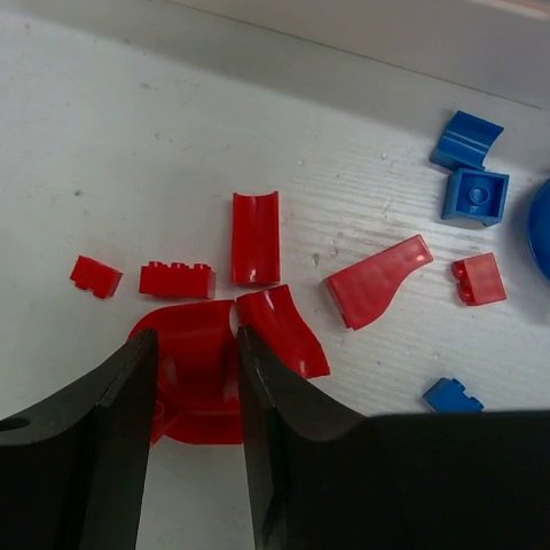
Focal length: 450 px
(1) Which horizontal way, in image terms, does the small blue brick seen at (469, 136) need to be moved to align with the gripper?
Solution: left
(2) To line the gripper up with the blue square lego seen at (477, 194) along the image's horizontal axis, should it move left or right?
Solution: right
